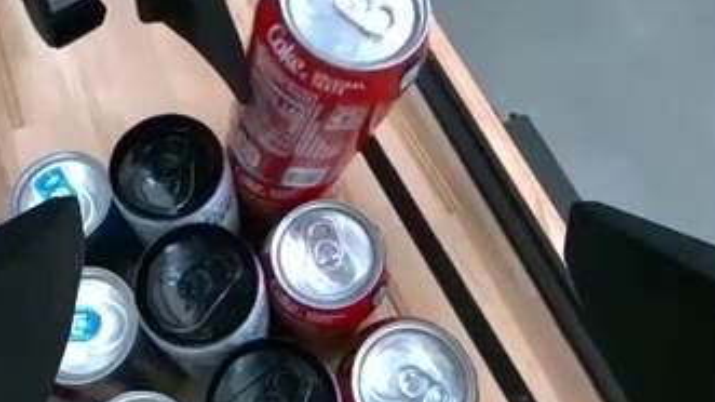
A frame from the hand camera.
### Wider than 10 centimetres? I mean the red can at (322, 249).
No.

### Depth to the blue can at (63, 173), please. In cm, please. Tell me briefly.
That's 35.0 centimetres.

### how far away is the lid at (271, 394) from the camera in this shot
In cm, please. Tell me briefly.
27.8 centimetres or so.

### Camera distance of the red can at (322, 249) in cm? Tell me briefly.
Somewhere near 33.9 centimetres.

